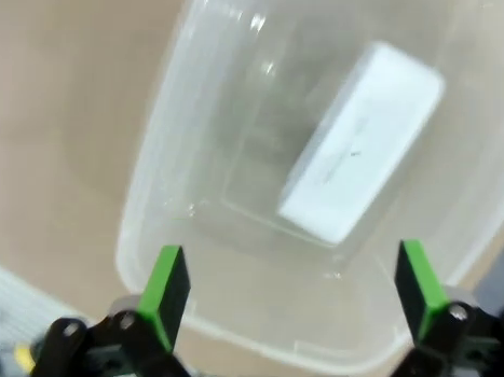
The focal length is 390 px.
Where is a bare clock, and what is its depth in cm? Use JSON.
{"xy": [365, 140], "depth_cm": 23.7}
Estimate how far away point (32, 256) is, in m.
0.374
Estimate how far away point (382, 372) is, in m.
0.392
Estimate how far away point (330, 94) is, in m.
0.301
